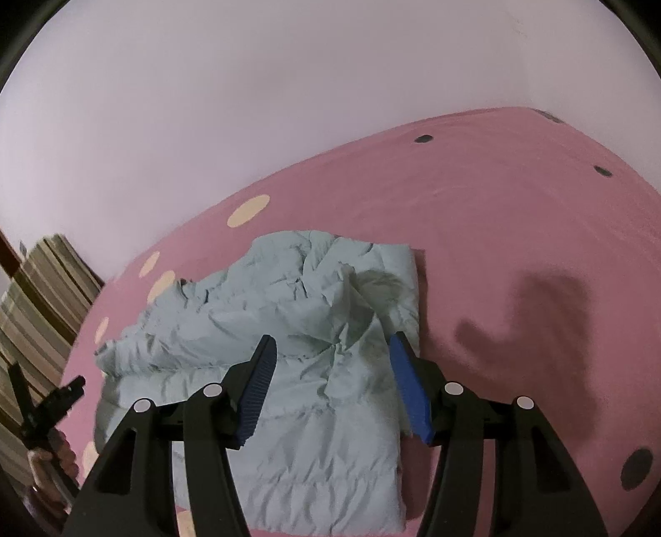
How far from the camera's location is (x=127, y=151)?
0.567m

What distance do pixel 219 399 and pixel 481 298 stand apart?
0.695 ft

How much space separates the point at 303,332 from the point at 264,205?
383mm

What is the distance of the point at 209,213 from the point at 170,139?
0.267m

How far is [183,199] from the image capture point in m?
0.703

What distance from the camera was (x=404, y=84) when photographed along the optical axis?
1.606 ft

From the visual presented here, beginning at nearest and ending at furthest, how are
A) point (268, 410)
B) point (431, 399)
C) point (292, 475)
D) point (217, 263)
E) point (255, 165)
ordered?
point (431, 399), point (292, 475), point (268, 410), point (217, 263), point (255, 165)

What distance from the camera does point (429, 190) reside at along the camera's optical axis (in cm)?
32.7

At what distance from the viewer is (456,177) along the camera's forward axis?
0.324 m

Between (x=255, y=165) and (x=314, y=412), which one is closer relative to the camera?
(x=314, y=412)

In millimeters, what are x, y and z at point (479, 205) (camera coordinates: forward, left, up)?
(270, -184, 79)

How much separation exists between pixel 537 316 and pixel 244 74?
0.718 metres

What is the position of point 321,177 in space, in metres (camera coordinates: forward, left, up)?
(0.487, 0.018, 0.181)

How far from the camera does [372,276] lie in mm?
231

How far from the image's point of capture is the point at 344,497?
0.126 m

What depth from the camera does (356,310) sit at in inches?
7.87

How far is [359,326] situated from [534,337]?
5.81 inches

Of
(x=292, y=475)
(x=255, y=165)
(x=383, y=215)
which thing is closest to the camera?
(x=292, y=475)

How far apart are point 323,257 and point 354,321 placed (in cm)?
12.4

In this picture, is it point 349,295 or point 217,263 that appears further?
point 217,263

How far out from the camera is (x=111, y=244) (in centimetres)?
81.2

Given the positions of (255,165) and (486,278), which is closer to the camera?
(486,278)

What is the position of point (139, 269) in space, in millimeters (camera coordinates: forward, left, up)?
(688, 645, 2)
